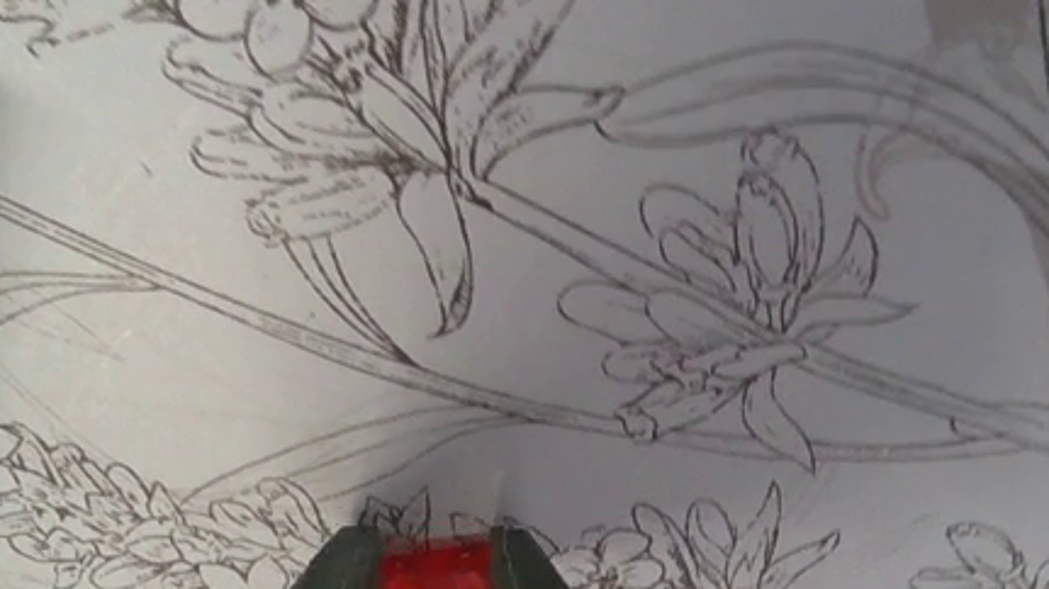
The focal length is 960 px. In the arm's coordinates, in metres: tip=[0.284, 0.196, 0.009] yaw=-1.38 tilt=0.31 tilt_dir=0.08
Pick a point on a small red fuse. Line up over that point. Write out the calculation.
Small red fuse: pixel (436, 575)
Going straight down, the gripper lands at: (406, 544)
Offset right in the image ≈ 0.005 m
Offset up in the image ≈ -0.005 m
Image right, in the arm's axes = (cos(yaw), sin(yaw)) = (cos(-1.38), sin(-1.38)) = (0.190, -0.982)
Image up, in the arm's axes = (-sin(yaw), cos(yaw)) = (0.982, 0.190)
Move = offset right · image right + offset up · image up = 0.005 · (0.190, -0.982) + (-0.005) · (0.982, 0.190) = (-0.004, -0.006) m
Goal = tip + move = (0.284, 0.196) + (-0.004, -0.006) = (0.280, 0.190) m
Length of the move = √((-0.004)² + (-0.006)²) = 0.007 m
Lined up already (within 0.02 m)? 0.007 < 0.02, so yes
